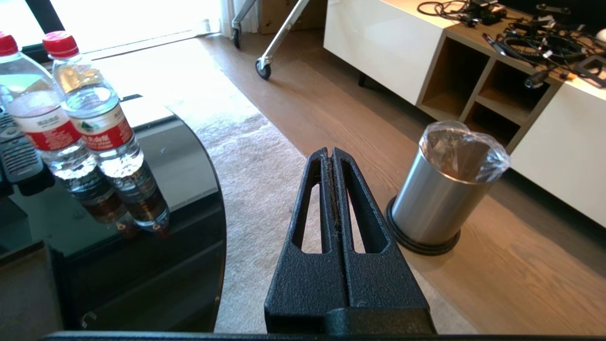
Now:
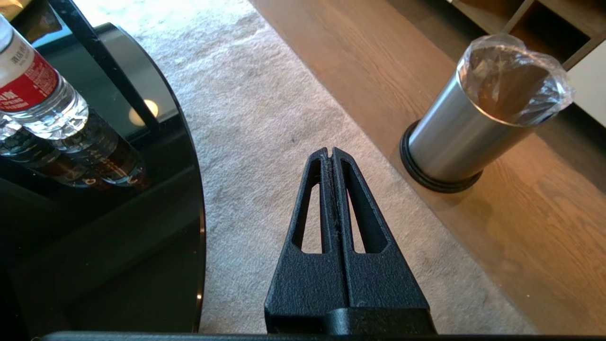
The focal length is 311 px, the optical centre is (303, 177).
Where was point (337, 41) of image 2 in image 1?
[327, 134]
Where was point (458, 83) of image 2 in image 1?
[422, 156]
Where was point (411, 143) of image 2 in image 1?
[394, 212]
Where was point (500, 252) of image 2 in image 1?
[487, 309]
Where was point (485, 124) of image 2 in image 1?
[450, 186]
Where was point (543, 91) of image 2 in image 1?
[488, 159]
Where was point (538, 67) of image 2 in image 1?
[480, 142]
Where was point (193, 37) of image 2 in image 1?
[208, 131]
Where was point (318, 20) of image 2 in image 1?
[311, 119]
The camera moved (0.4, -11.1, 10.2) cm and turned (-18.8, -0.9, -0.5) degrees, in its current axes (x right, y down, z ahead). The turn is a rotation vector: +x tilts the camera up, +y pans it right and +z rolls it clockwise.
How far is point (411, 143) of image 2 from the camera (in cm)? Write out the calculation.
Match in image 1: (394, 212)
Lens distortion: small
With the camera's turn undone = (394, 212) rotated by (18.8, 0.9, 0.5) degrees = (401, 110)
Disparity in y = 110 − 143 = -33 px
Pixels from centre = 110 − 177 = -67 px
Depth = (focal length × move down − pixels from centre × move ahead) ÷ disparity = (311 × (-11.1) − (-67) × 10.2) ÷ (-33) = (-3452.1 − (-683.4)) ÷ (-33) = -2768.7 ÷ (-33) = 83.9 cm
